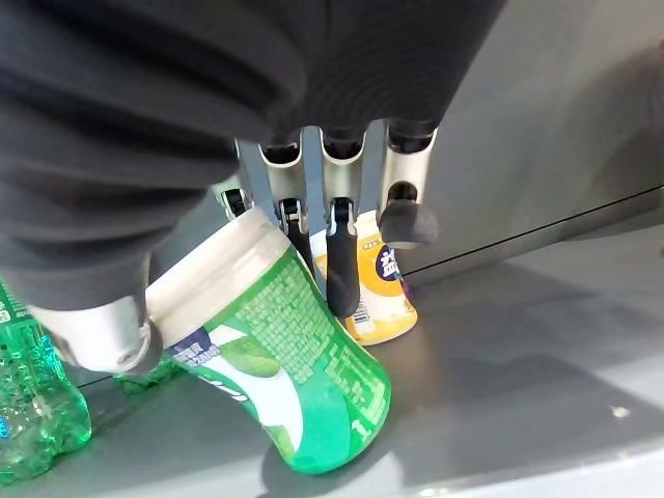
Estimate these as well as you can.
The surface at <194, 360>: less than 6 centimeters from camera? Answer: No
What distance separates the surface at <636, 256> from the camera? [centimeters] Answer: Maybe 23 centimeters.
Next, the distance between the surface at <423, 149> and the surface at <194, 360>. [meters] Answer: Estimated: 0.11 meters.
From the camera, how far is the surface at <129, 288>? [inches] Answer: About 3 inches.
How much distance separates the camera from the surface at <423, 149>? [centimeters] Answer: I'd estimate 11 centimeters.
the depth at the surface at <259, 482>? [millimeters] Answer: The camera is 146 millimeters from the surface at <259, 482>.
